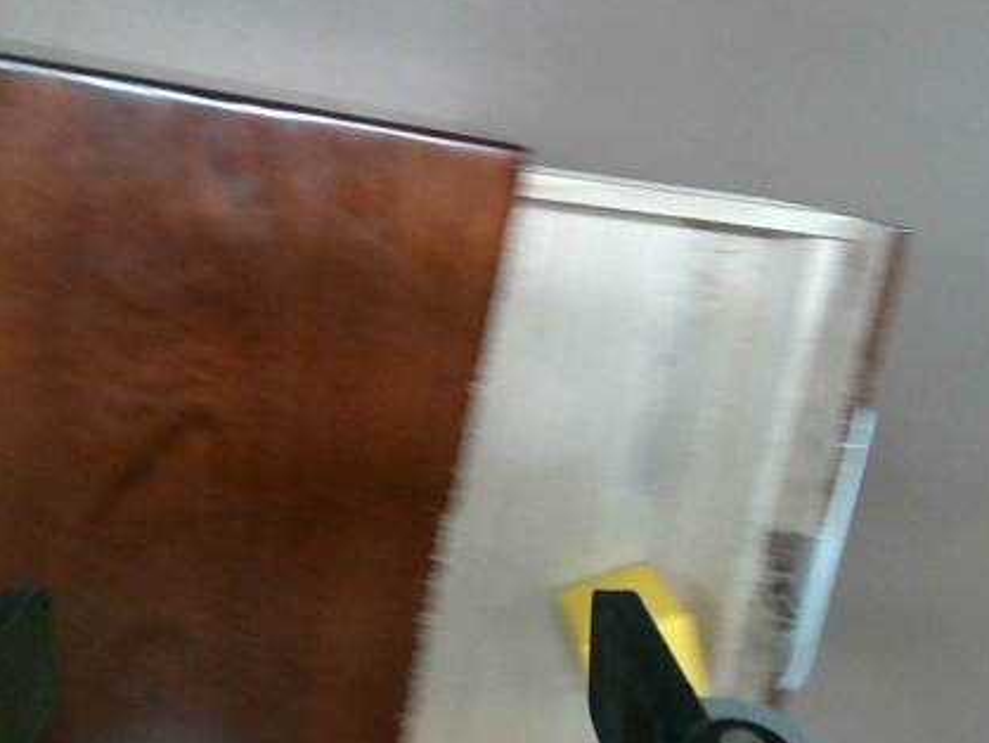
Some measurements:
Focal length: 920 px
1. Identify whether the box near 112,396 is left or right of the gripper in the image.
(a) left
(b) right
(a)
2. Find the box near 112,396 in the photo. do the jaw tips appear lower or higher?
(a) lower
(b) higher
(a)
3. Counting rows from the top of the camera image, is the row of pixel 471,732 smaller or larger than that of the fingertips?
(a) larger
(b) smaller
(a)
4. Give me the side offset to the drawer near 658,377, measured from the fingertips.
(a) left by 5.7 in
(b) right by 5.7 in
(b)
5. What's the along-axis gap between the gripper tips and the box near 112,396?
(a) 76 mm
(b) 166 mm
(b)
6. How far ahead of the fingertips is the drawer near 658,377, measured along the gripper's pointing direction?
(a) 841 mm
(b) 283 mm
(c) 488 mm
(b)
